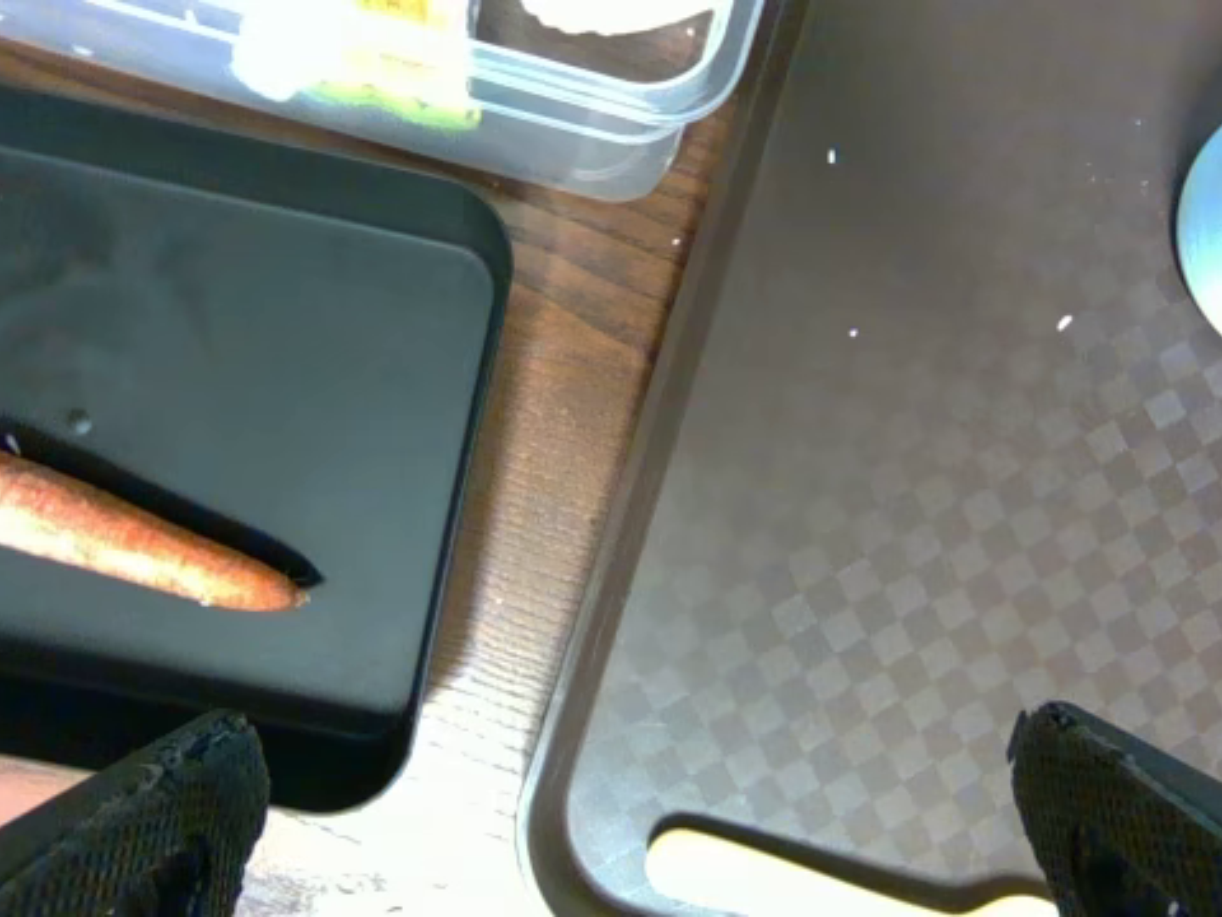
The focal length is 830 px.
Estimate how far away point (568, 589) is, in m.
0.281
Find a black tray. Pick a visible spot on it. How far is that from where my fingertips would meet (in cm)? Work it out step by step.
Where the fingertips would meet: at (624, 753), depth ~ 9.5 cm
Black tray: at (227, 291), depth ~ 27.6 cm
Forward = object depth - fingertip depth = 27.6 - 9.5 = 18.1 cm
Right of the fingertips ~ -13.5 cm
Down from the fingertips ~ -9.0 cm
Total distance = sqrt(forward**2 + right**2 + down**2) = sqrt(18.1**2 + (-13.5)**2 + (-9.0)**2) = 24.3 cm
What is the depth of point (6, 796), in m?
0.268
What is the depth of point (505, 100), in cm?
21.0
